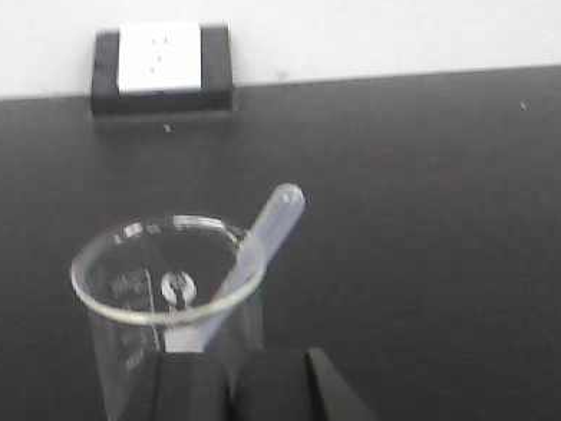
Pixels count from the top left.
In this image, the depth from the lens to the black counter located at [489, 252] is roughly 47cm.
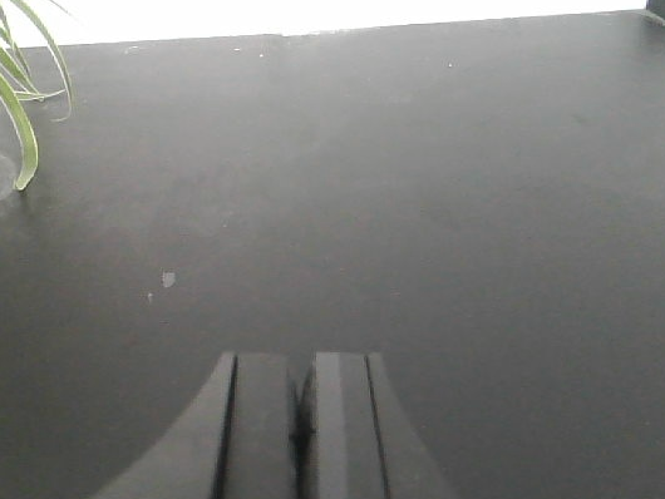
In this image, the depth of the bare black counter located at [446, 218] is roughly 42cm.
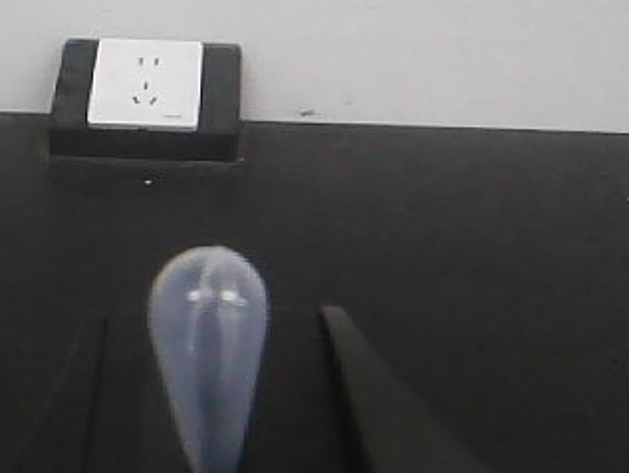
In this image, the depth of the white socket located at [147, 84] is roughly 76cm.
